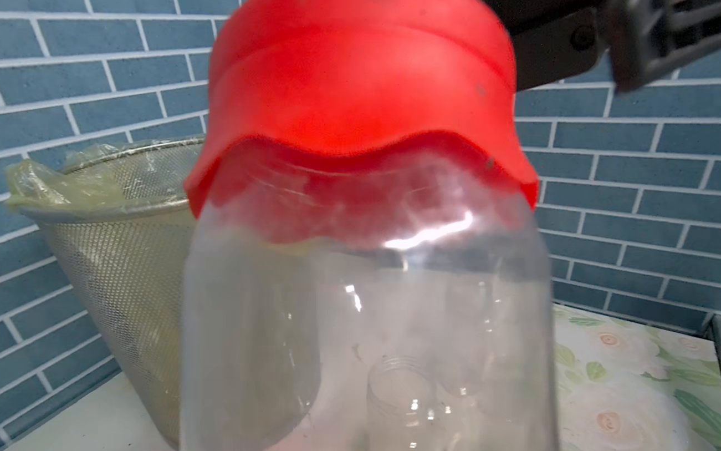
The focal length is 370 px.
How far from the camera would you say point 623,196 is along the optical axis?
57.3 centimetres

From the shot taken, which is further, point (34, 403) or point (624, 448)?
point (34, 403)

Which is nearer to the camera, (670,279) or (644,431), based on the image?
(644,431)

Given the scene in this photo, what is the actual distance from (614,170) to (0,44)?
78.8 centimetres

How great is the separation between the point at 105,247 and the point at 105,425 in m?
0.294

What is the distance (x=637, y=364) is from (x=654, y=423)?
92 mm

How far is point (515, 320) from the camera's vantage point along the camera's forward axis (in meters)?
0.065

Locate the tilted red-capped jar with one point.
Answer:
(367,322)

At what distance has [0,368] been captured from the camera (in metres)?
0.437

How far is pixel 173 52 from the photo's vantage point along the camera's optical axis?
59.0 cm

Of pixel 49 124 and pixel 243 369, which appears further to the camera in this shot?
pixel 49 124

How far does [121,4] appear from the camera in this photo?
0.525 metres

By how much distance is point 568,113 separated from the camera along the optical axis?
1.907 feet

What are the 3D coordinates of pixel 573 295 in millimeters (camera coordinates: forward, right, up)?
(657, 375, -120)

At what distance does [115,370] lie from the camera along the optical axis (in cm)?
54.9

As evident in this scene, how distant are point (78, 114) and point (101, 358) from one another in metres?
0.323

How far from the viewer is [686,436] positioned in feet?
1.261

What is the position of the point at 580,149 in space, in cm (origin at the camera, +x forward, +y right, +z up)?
(58.6, 32.9, 10.2)
